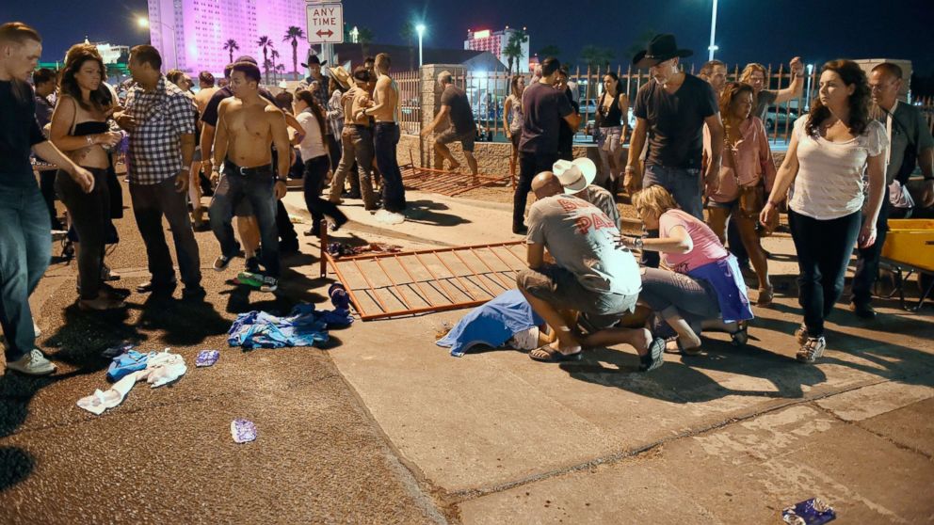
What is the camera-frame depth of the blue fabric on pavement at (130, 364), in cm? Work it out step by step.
Edge pixels: (106, 373), (148, 355)
Physical span parallel to the image plane ≈ 30.6 cm
Span in pixels = √((148 − 106)² + (373 − 355)²) = 46 px
Focal length ≈ 700 px
Distance from the camera = focal length × physical span / span in pixels = 700 × 30.6 / 46 = 465.7 cm
